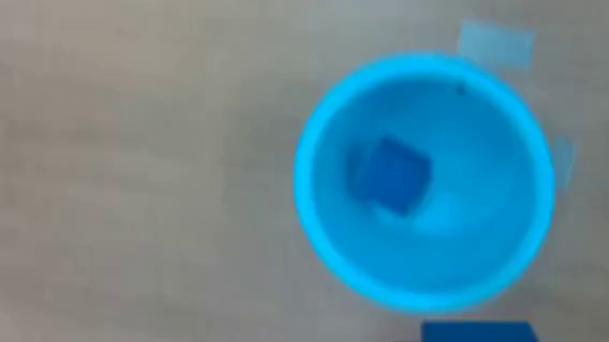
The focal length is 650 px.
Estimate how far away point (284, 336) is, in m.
0.365
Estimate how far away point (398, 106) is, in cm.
31.4
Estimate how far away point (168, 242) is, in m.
0.369
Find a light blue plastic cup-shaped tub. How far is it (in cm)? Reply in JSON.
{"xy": [451, 253], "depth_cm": 30.0}
